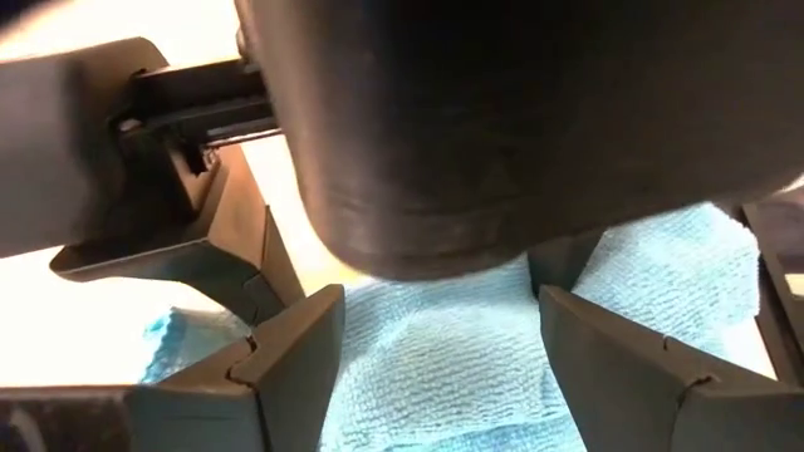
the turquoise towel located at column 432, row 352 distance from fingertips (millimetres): 14
